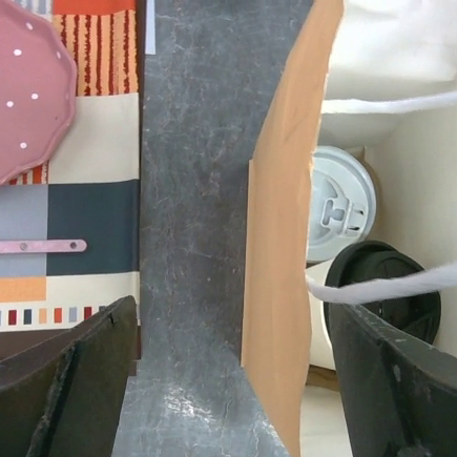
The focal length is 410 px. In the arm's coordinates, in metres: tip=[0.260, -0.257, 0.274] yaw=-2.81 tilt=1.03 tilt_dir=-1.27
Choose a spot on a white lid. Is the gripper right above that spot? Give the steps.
White lid: at (341, 186)
Spot straight below the gripper: (222, 313)
Offset right in the image: about 0.083 m
Offset up in the image: about 0.089 m
Image right, in the arm's axes = (cos(yaw), sin(yaw)) = (cos(-2.81), sin(-2.81)) = (-0.946, -0.326)
Image up, in the arm's axes = (-sin(yaw), cos(yaw)) = (0.326, -0.946)
Move = offset right * image right + offset up * image up = 0.083 * (-0.946, -0.326) + 0.089 * (0.326, -0.946) = (-0.050, -0.111) m
Goal = tip + move = (0.260, -0.257) + (-0.050, -0.111) = (0.210, -0.368) m
Distance to move = sqrt((-0.050)^2 + (-0.111)^2) = 0.122 m
Lined up (within 0.02 m)? 0.122 >= 0.02, so no
